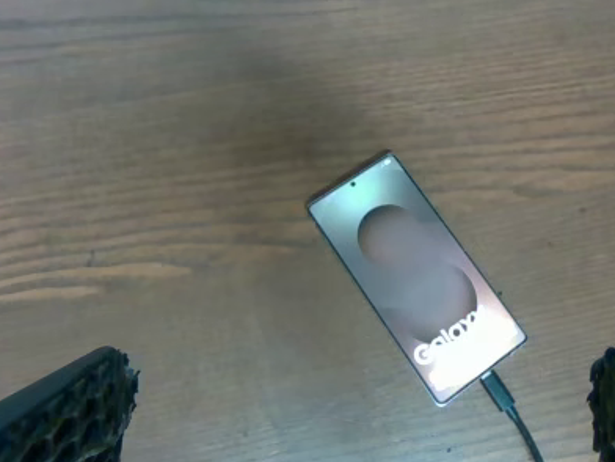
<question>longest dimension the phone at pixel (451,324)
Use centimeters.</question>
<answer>16.4 centimeters.</answer>
